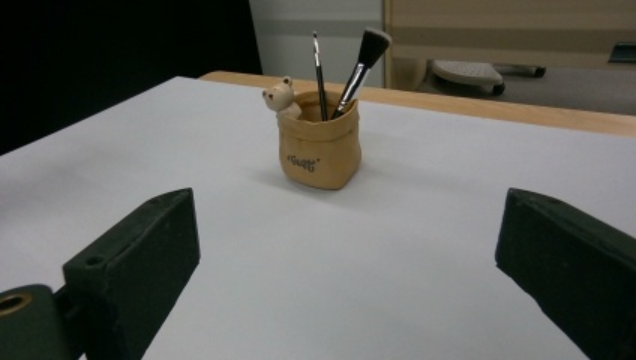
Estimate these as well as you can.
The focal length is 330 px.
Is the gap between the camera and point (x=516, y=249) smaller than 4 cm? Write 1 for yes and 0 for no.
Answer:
0
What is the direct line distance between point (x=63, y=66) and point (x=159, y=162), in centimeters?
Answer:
I get 99.6 cm.
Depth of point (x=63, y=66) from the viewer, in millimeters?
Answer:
Around 1081 mm.
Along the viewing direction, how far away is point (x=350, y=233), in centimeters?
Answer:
27.7 cm.
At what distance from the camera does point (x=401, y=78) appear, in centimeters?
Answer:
That's 168.5 cm.
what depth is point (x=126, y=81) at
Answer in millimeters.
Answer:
About 1268 mm.
